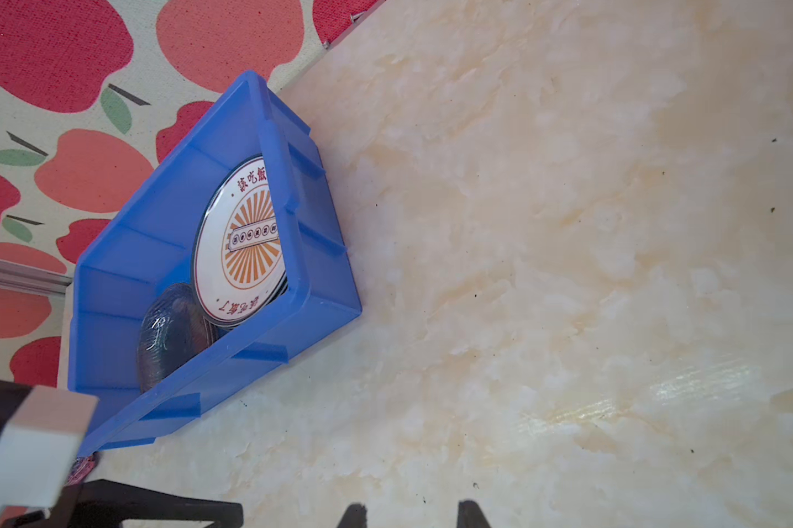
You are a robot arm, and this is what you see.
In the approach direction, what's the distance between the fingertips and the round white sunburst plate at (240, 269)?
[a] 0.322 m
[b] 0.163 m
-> a
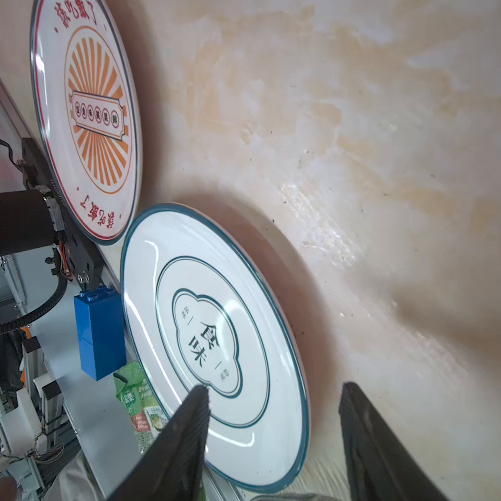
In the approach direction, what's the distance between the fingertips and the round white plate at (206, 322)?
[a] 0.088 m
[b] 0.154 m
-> a
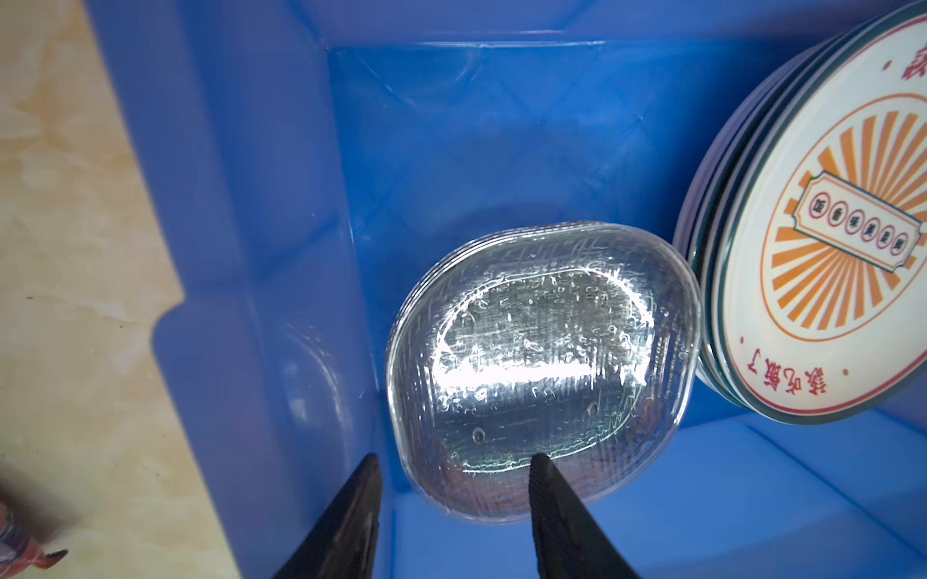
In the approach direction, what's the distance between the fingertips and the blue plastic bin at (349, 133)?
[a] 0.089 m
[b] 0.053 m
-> a
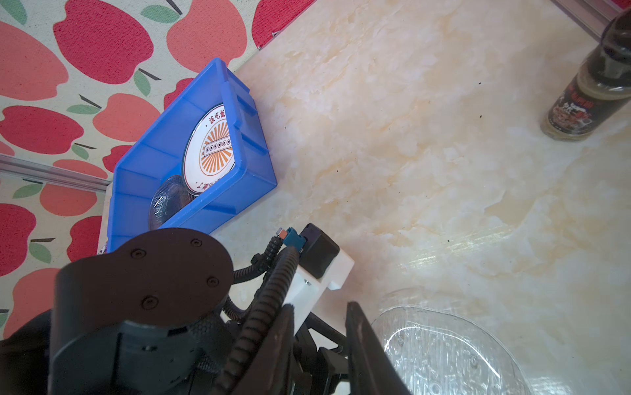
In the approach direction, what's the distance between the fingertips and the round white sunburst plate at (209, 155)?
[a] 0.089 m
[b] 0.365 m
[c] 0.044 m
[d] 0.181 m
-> b
